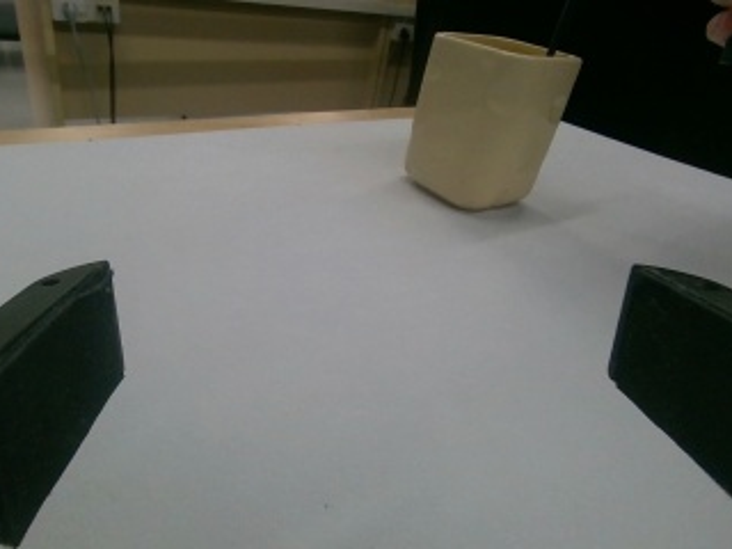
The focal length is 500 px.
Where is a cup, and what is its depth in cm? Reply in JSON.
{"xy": [497, 85], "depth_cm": 32.1}
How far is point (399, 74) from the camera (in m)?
1.963
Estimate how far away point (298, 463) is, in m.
0.176
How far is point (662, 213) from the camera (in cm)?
42.3
